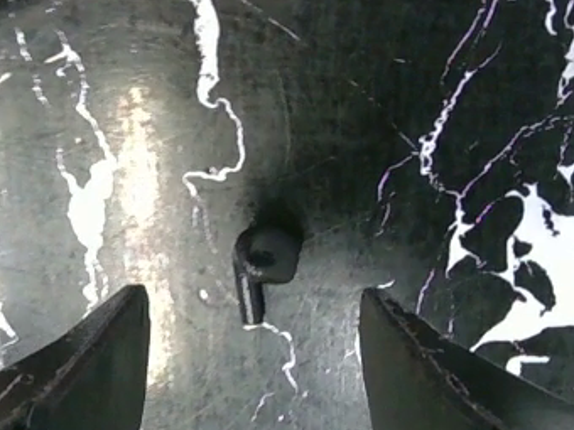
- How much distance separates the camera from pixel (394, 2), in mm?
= 157
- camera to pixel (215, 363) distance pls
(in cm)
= 19.6
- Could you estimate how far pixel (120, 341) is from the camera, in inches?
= 4.7
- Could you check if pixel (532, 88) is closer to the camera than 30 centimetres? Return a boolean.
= true
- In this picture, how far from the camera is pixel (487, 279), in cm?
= 17.4
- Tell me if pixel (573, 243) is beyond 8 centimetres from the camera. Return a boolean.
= true
